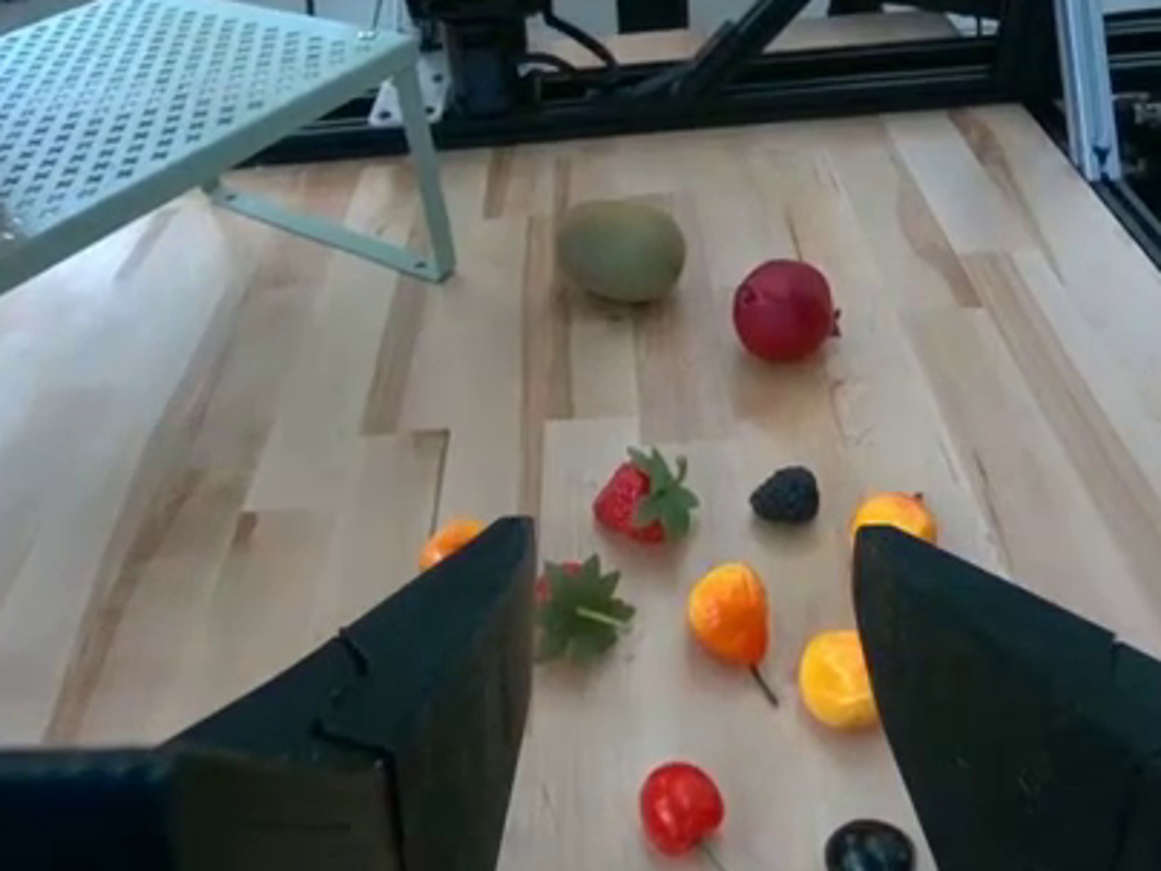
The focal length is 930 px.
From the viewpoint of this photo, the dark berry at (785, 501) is 36.4cm away.
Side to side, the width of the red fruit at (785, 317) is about 4.3cm.
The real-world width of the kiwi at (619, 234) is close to 6.5cm.
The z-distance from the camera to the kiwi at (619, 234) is 46.8cm.
